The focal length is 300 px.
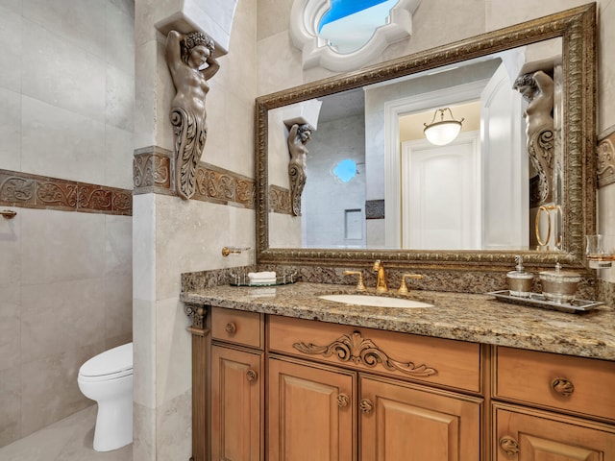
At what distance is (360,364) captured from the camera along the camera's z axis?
1.02 m

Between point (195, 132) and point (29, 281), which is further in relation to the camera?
point (29, 281)

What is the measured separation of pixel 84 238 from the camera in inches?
81.5

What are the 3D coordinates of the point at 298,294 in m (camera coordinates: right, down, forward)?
(-0.04, 0.29, 1.36)

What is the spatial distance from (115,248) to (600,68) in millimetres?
2941

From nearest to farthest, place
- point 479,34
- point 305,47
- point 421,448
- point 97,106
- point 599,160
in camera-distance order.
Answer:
point 421,448
point 599,160
point 479,34
point 305,47
point 97,106

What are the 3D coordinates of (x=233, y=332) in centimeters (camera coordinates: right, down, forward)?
(-32, 44, 129)

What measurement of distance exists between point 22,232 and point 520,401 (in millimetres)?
2496

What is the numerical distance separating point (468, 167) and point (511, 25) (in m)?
0.61

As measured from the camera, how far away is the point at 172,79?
4.39 feet

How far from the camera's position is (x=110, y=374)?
5.24ft

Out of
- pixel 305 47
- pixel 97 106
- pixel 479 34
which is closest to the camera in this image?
pixel 479 34

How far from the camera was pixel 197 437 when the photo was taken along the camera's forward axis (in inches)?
54.6

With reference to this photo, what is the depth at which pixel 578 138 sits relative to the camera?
1150 mm

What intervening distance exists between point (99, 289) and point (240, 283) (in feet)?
4.34

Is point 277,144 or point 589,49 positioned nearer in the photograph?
point 589,49

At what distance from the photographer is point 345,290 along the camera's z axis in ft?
4.90

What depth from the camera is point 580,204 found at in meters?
1.15

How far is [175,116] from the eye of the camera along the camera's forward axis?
1314 mm

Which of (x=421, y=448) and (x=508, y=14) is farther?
(x=508, y=14)

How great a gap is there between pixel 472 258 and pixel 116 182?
8.07 feet

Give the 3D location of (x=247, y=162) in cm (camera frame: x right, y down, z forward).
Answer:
(-37, -42, 182)

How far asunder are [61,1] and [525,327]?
3.07 m
